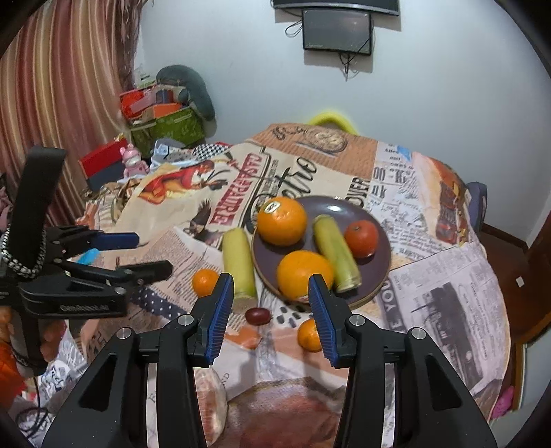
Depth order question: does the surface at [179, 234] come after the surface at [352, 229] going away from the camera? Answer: yes
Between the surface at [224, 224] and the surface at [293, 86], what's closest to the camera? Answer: surface at [224, 224]
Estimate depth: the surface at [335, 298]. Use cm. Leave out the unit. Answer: 9.3
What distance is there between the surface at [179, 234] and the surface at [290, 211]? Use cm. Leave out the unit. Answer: 17.8
